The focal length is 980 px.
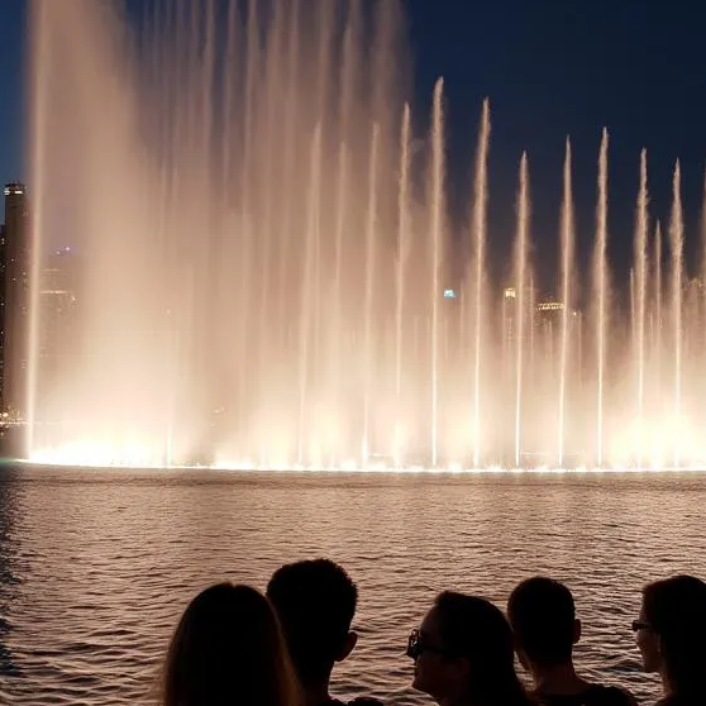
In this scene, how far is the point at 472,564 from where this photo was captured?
1983 centimetres

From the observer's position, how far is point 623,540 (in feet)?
78.3

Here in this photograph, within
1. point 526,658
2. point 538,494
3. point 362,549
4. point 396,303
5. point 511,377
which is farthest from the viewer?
point 511,377

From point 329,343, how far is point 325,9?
53.8ft

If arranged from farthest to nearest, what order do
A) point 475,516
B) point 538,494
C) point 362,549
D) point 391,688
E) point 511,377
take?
1. point 511,377
2. point 538,494
3. point 475,516
4. point 362,549
5. point 391,688

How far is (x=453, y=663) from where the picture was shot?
2705 millimetres

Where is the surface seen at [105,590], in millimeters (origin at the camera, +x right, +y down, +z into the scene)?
(-4423, 4262, 17748)

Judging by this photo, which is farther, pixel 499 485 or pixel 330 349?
pixel 330 349

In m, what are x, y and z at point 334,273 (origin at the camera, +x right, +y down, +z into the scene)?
(-0.89, -4.00, 50.48)

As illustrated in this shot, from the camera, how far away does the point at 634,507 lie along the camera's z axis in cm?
3240

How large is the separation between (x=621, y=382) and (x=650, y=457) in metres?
5.33

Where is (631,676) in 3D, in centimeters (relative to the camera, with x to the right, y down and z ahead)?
(350, 405, 1189)

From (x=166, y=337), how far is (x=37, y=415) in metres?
18.3

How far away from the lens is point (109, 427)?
59.0 metres

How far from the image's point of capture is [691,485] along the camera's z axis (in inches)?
1695

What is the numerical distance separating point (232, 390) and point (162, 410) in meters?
5.49

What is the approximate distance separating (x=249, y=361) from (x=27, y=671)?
4082cm

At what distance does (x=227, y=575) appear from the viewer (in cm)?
1839

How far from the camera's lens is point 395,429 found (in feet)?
183

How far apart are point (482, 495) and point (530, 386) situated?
101ft

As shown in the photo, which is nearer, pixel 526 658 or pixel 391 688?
pixel 526 658

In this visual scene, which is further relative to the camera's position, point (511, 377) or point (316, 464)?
point (511, 377)

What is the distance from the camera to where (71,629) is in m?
14.6
